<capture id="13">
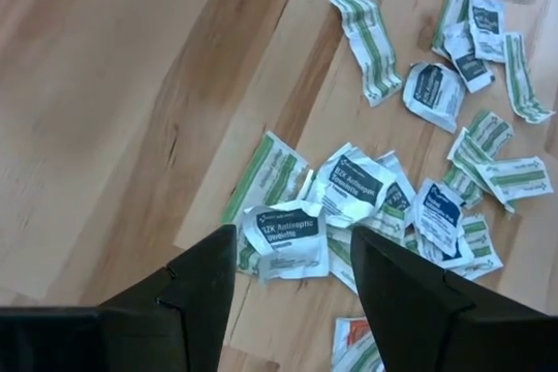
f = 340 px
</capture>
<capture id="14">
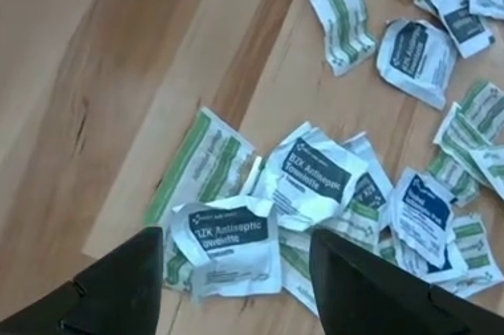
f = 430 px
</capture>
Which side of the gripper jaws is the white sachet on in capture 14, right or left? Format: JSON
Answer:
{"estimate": "right"}
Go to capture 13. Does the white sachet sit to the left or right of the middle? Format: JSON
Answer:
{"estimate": "right"}
